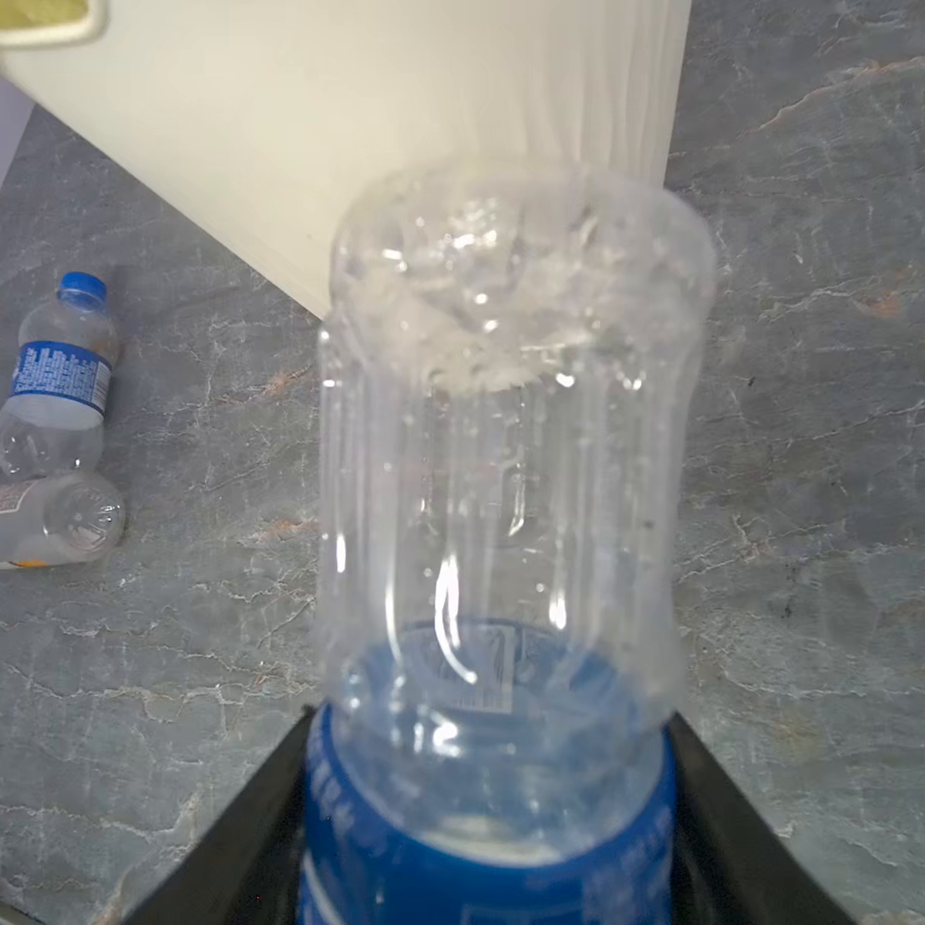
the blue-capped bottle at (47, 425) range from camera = 36.4 centimeters
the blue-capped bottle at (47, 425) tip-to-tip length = 16.0 centimeters
